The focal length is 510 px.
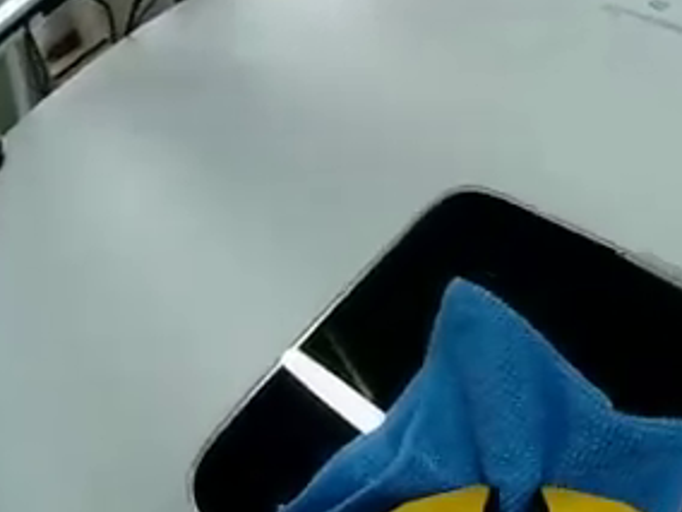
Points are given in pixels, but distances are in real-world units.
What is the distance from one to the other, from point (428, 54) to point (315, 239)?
0.162m

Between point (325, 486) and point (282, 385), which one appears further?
point (282, 385)

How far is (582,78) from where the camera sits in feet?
0.836

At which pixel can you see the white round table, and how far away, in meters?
[414,85], 0.288 meters

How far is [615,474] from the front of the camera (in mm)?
103

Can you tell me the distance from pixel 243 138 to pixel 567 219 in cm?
19.6

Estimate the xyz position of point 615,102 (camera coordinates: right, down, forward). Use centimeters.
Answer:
(14.3, -8.5, 23.4)

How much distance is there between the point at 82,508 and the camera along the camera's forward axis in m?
0.175

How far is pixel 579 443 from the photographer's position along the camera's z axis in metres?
0.107

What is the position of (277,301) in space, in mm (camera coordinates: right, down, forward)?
(-27, 19, 211)

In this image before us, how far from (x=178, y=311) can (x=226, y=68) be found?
0.753ft

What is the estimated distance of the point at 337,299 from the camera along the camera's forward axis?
0.198m

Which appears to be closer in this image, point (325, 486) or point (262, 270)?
point (325, 486)

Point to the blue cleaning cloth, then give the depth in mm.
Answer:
(486, 433), 116 mm

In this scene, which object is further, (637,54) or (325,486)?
(637,54)

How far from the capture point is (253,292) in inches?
8.61

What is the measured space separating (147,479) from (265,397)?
62 millimetres

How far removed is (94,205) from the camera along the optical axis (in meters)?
0.309

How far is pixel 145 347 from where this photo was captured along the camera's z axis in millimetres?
218
